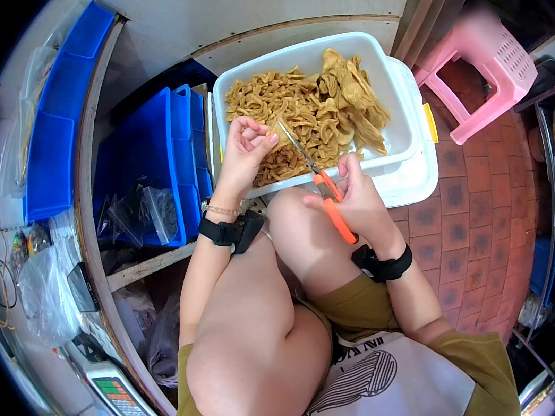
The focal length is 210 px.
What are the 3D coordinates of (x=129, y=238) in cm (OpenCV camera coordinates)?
(-43.9, 8.6, 51.0)

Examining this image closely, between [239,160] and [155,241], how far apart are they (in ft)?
1.364

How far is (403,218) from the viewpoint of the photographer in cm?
72.3

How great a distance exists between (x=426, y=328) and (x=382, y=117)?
417 mm

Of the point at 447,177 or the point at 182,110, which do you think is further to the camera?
the point at 447,177

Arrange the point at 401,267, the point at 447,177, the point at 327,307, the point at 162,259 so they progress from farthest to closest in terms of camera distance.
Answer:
the point at 447,177 > the point at 162,259 > the point at 327,307 > the point at 401,267

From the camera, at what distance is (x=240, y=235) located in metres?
0.328

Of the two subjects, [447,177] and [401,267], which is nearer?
[401,267]

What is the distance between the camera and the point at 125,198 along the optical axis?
0.509 meters

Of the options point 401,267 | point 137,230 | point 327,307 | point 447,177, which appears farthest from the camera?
point 447,177

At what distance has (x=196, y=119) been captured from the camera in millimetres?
614

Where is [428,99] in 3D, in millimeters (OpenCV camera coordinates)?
(611, -464, 631)

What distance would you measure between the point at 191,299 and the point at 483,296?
4.025 feet

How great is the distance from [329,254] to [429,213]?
2.058ft

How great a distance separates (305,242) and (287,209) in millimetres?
64

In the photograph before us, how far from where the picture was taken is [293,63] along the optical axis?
1.397 feet

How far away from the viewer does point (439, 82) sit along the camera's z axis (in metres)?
0.488

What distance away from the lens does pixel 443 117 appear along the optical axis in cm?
61.5

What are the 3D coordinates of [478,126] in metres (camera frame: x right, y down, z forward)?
(0.688, -0.299, 0.446)

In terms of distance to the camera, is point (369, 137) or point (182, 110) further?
point (182, 110)

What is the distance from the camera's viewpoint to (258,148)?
296 mm

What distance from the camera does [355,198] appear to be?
268mm

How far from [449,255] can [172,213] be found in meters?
1.013
